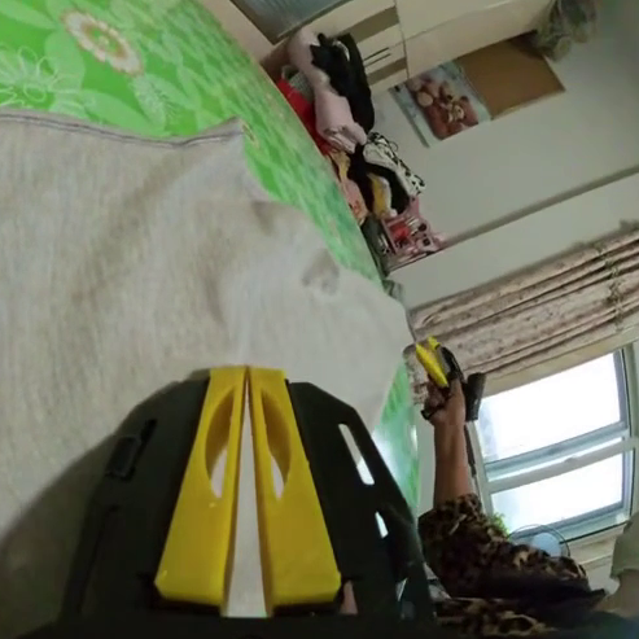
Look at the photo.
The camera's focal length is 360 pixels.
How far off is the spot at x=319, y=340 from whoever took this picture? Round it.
0.41 m
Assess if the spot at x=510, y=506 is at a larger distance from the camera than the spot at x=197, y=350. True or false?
True
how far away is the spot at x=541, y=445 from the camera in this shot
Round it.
3.09 m
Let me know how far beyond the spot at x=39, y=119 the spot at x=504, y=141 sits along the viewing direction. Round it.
2.42 m
